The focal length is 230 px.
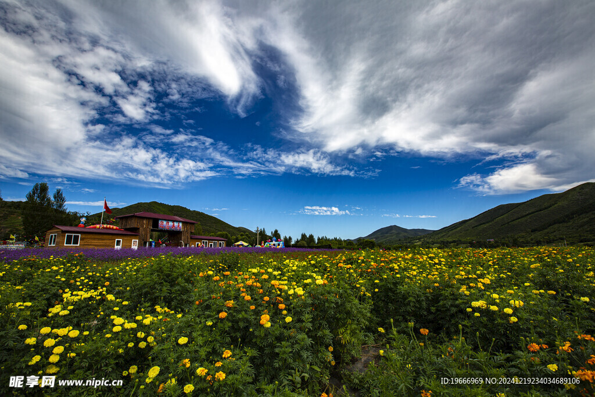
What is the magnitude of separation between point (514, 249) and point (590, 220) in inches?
4320

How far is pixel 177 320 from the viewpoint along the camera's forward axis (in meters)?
2.81

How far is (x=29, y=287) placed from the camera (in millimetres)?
4691

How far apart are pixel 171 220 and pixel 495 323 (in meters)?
36.7

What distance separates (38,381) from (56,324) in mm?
1088

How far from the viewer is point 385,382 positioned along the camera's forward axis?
2.23 metres

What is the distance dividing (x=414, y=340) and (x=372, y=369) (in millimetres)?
982

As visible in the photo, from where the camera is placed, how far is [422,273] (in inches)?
211

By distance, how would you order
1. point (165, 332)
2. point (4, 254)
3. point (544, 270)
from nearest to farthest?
1. point (165, 332)
2. point (544, 270)
3. point (4, 254)

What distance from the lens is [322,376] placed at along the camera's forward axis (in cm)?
309

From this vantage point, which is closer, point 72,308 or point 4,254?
point 72,308

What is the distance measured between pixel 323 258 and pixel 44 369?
6.27 metres

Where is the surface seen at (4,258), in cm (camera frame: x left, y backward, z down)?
(1159, -926, 239)

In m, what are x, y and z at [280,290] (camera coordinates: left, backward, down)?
(0.25, -3.46, 1.36)

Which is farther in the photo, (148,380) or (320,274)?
(320,274)

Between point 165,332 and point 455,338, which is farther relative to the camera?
point 455,338

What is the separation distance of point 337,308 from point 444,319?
213cm

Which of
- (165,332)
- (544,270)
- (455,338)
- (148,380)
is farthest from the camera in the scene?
(544,270)

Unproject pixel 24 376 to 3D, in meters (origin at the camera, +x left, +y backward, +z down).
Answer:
(2.67, -2.29, 1.74)

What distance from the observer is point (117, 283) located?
4.85 metres

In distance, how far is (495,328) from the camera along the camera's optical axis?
3025 mm

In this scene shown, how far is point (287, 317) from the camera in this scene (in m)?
2.81

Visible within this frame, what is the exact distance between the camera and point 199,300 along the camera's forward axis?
320cm
